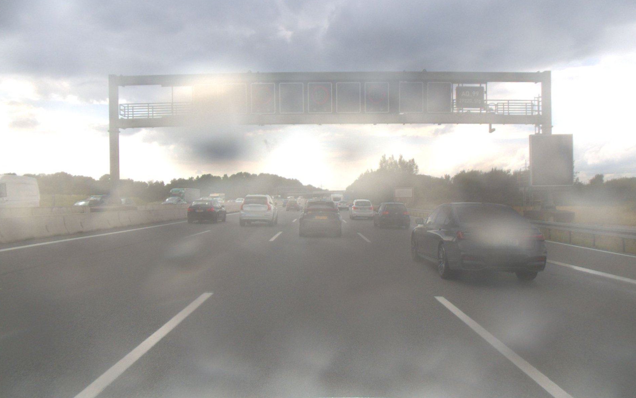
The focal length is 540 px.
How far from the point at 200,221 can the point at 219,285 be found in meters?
22.4

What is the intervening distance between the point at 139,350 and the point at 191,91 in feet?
95.9

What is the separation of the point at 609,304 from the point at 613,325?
5.20ft

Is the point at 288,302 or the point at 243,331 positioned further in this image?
the point at 288,302

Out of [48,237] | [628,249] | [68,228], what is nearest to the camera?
[628,249]

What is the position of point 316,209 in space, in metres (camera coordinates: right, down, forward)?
(-0.04, 0.40, 21.58)

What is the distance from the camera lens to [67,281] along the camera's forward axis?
10315 millimetres

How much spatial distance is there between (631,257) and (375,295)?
11.1m

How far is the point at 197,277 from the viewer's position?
1101 centimetres

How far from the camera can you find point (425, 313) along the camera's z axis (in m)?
7.70

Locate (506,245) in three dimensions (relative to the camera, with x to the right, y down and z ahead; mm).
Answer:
(3252, 751, 9319)

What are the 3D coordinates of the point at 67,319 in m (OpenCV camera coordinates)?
(-3.23, 1.48, 7.08)

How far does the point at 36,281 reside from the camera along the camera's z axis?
403 inches

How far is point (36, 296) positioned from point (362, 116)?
2669cm

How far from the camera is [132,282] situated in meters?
10.3

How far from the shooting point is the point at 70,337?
609 cm

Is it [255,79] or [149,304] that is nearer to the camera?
[149,304]

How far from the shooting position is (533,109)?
34853mm

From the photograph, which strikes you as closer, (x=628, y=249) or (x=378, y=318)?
(x=378, y=318)

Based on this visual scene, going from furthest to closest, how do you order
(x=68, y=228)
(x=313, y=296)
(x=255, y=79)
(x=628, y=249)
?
1. (x=255, y=79)
2. (x=68, y=228)
3. (x=628, y=249)
4. (x=313, y=296)

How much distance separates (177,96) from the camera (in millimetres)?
33050

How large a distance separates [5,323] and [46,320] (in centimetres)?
45

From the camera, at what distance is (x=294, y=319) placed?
24.1ft
